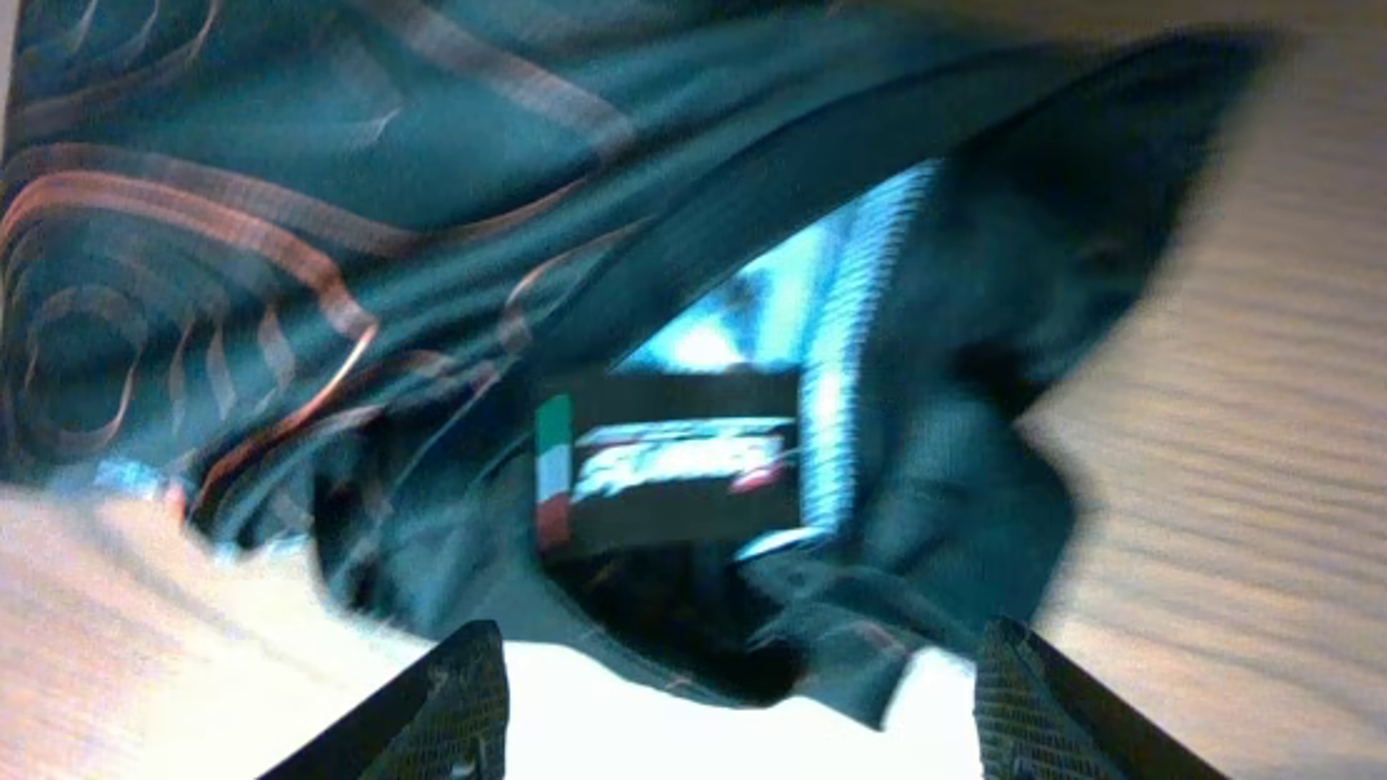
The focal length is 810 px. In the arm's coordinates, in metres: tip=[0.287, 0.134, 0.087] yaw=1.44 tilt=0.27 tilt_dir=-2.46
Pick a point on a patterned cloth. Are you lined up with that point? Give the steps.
Patterned cloth: at (398, 163)
Where the gripper would land: (802, 497)
Offset right in the image ≈ -0.095 m
Offset up in the image ≈ 0.062 m
Image right, in the arm's axes = (cos(yaw), sin(yaw)) = (cos(1.44), sin(1.44)) = (0.130, 0.991)
Image up, in the arm's axes = (-sin(yaw), cos(yaw)) = (-0.991, 0.130)
Move = offset right × image right + offset up × image up = -0.095 × (0.130, 0.991) + 0.062 × (-0.991, 0.130) = (-0.074, -0.086) m
Goal = tip + move = (0.287, 0.134) + (-0.074, -0.086) = (0.213, 0.048) m
Length of the move = √((-0.074)² + (-0.086)²) = 0.113 m
Lined up (within 0.02 m)? 0.113 ≥ 0.02, so no
